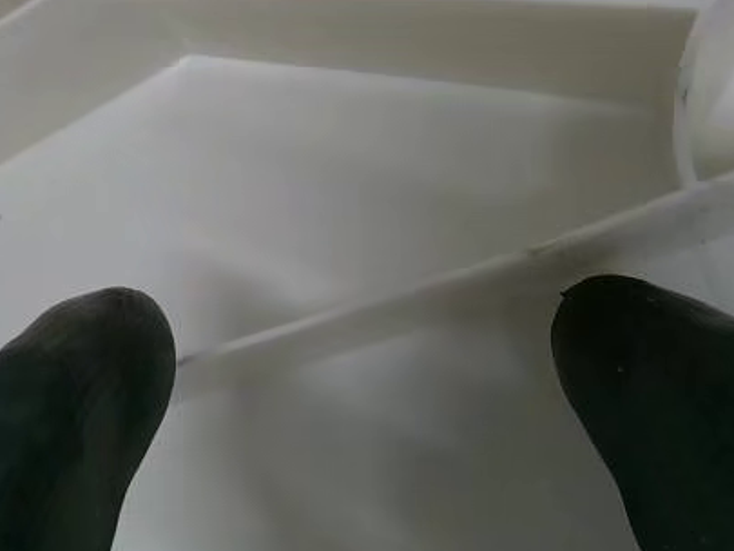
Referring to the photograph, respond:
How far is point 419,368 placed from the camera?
4.81 inches

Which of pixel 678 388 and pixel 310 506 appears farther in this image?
pixel 310 506

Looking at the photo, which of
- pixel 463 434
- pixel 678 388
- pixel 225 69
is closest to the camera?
pixel 678 388

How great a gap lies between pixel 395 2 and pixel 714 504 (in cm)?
9.1

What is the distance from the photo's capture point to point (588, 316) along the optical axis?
0.299ft

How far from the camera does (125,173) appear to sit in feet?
0.546

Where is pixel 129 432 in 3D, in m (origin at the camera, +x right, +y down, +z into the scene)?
(-0.026, 0.017, 0.079)

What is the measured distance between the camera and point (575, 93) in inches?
4.62

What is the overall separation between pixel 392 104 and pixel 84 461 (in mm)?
91

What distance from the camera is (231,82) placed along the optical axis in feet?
0.520

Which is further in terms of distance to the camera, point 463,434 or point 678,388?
point 463,434

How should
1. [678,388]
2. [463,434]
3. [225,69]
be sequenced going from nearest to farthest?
1. [678,388]
2. [463,434]
3. [225,69]

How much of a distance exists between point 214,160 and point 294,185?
0.023 meters

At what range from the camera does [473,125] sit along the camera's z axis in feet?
0.420

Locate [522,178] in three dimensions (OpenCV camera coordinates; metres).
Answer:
(0.025, -0.015, 0.120)

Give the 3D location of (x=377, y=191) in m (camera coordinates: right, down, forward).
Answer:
(0.002, -0.015, 0.135)

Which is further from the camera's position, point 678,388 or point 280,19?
point 280,19

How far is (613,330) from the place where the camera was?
0.284 feet

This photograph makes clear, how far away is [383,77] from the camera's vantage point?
0.459 feet

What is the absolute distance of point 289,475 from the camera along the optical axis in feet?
0.432

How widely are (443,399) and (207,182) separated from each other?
70 mm

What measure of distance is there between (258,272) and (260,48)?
0.160 feet
